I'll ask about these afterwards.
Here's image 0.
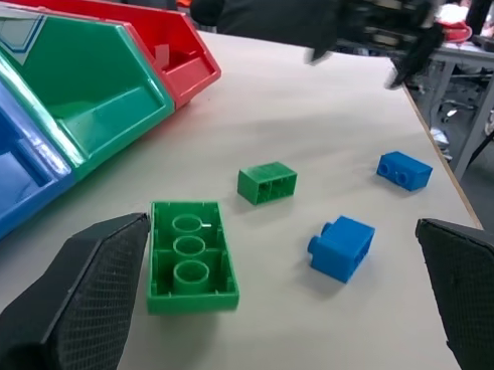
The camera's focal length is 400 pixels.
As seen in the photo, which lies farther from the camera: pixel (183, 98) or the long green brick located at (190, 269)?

pixel (183, 98)

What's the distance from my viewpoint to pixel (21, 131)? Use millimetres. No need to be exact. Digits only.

179

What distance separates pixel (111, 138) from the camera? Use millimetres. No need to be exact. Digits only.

228

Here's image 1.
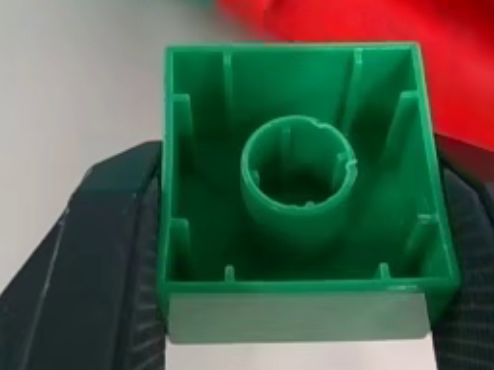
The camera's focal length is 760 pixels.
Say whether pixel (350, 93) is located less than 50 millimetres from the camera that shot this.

no

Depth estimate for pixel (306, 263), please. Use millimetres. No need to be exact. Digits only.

94

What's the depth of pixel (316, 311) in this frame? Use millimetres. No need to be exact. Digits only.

85

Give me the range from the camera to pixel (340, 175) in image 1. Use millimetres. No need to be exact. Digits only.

91

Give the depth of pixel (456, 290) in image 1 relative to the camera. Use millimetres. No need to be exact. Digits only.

80

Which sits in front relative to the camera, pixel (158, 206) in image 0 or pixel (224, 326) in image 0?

pixel (224, 326) in image 0

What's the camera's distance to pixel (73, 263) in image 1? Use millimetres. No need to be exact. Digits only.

71

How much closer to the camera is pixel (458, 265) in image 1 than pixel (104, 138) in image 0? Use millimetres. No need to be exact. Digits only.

143

